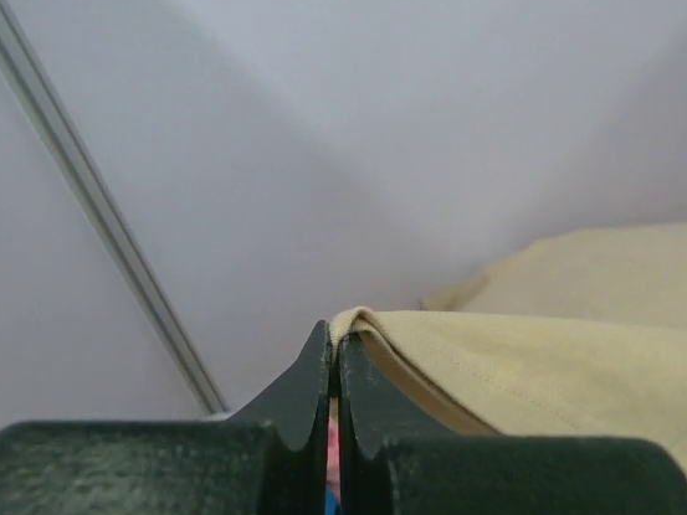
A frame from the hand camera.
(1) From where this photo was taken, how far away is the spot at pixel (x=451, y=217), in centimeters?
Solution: 67.6 centimeters
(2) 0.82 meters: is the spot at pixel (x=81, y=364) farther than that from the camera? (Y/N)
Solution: N
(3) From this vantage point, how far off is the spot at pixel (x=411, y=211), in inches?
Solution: 26.3 inches
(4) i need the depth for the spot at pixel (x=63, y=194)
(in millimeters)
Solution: 586 millimeters
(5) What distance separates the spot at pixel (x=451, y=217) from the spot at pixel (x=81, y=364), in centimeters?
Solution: 50.3 centimeters
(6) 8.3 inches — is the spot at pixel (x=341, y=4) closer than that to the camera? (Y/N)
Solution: N
